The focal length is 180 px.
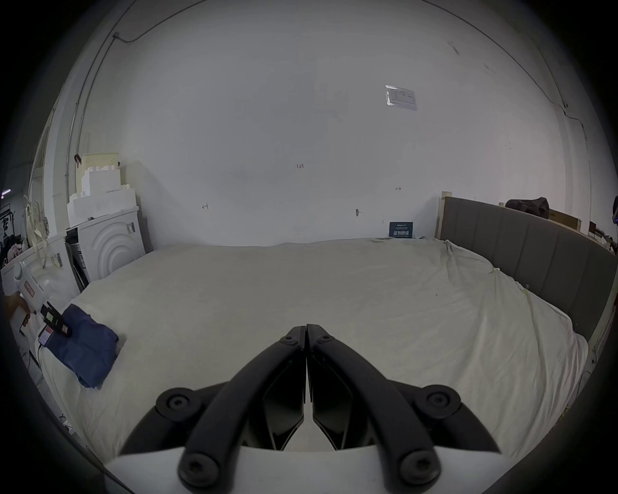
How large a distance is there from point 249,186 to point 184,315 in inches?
32.59

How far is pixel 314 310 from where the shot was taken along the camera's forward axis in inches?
18.92

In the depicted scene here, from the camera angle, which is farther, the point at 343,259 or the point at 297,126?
the point at 297,126

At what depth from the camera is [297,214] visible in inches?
42.84

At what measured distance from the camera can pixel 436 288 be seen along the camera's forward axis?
1.698ft

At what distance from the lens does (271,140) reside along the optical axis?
947mm

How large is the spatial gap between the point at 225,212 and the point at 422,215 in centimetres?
130.2

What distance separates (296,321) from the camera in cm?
44.1

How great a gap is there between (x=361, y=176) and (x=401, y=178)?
265 millimetres

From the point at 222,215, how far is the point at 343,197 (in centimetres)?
77.1

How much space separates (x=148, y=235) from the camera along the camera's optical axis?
1138mm

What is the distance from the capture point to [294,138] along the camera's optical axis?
0.94m

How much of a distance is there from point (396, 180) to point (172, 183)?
1.52 meters

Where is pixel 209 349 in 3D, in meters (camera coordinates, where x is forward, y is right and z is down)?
(0.335, -0.228, 0.233)

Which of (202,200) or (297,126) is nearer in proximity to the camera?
(297,126)

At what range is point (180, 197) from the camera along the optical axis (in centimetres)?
105.0

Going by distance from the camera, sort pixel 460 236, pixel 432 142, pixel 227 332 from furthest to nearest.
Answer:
pixel 432 142
pixel 460 236
pixel 227 332

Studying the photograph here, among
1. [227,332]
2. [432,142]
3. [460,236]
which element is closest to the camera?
[227,332]

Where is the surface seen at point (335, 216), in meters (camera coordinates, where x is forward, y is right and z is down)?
(1.089, 0.158, -0.189)

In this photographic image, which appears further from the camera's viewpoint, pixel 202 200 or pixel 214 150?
pixel 202 200

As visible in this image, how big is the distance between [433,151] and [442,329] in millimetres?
1138

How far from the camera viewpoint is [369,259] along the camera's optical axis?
787 millimetres

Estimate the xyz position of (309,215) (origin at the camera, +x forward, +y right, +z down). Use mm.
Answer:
(1089, 1, -194)
